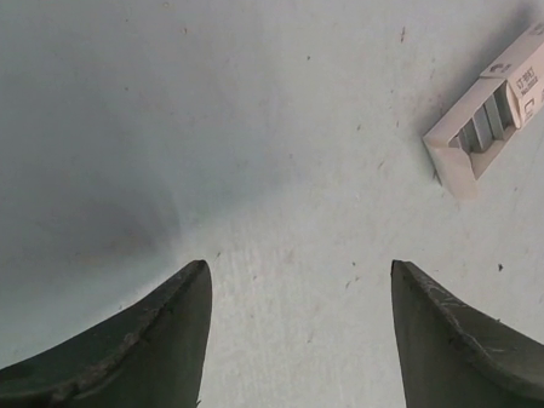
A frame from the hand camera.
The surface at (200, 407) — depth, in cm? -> 17.4
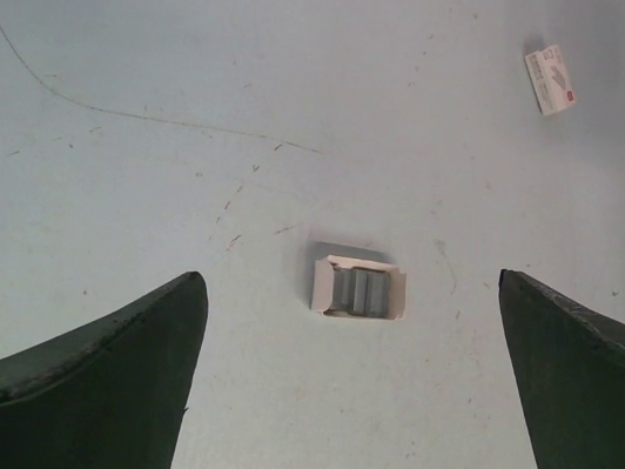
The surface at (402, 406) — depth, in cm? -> 32.6
